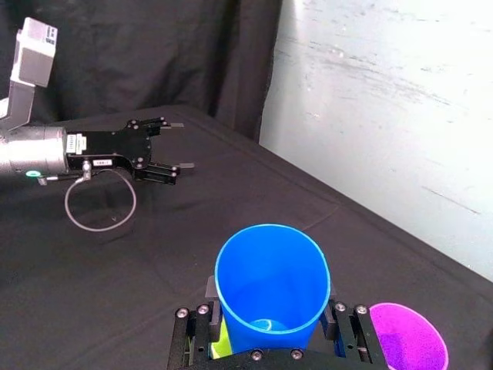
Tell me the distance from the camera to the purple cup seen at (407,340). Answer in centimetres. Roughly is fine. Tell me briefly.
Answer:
It's 27 cm away.
